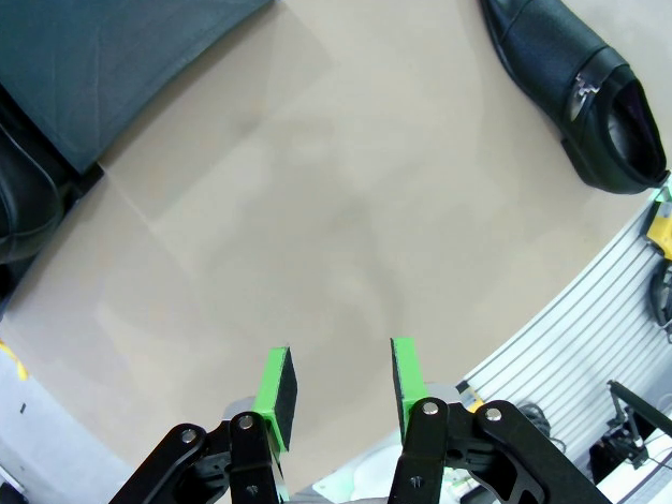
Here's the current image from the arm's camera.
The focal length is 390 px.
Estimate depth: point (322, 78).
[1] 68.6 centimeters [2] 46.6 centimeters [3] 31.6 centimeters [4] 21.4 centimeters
3
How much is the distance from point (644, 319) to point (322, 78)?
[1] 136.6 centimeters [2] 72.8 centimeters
2
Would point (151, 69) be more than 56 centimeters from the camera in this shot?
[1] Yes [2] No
2
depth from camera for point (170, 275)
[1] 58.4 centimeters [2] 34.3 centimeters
2
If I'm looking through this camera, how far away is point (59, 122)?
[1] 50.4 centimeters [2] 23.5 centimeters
2
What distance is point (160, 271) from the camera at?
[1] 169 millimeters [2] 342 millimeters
2
